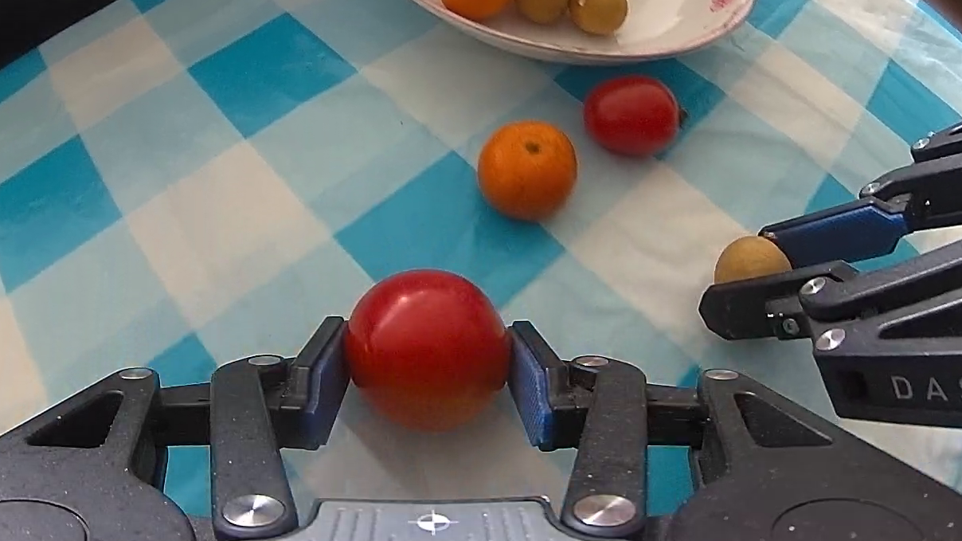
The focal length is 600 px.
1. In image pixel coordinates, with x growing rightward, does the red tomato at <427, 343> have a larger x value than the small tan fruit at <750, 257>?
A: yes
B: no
B
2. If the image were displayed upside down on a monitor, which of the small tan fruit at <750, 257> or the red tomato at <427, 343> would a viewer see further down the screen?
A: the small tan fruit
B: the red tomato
A
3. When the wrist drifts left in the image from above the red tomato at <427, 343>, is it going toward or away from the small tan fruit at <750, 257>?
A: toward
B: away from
B
